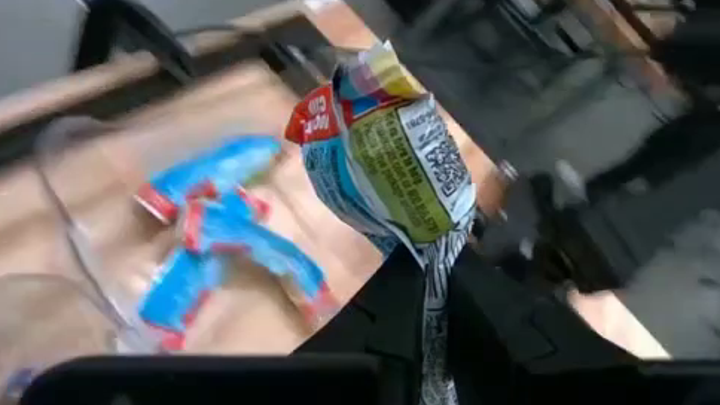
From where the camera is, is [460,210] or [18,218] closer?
[460,210]

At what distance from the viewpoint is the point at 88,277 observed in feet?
1.045

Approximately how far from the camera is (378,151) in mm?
90

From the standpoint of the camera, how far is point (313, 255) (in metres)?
0.416

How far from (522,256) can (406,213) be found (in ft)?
1.426

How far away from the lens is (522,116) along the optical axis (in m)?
2.393

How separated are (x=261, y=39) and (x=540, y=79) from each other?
2560 millimetres

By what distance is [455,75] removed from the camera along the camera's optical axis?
2240mm

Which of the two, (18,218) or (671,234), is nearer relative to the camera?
(18,218)

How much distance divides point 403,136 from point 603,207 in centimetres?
37.0

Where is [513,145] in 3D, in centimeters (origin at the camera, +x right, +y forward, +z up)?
(72.0, 219.6, 26.7)

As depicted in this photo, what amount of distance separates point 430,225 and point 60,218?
1.031 ft

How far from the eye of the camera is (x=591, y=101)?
2.963m

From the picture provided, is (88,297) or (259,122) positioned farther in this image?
(259,122)

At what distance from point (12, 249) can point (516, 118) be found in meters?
2.328

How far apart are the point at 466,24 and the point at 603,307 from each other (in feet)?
7.309

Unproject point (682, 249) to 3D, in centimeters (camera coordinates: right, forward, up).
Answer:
(203.7, 291.1, -29.9)

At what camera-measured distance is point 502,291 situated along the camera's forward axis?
0.079m

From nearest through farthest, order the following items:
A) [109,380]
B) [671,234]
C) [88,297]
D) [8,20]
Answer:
[109,380] < [88,297] < [671,234] < [8,20]

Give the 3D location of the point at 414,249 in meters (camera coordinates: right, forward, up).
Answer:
(0.011, 0.094, -0.009)

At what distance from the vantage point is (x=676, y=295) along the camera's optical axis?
2.591 metres

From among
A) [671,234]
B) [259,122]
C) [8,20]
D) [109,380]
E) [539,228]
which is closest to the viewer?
[109,380]

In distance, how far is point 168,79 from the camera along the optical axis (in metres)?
0.412
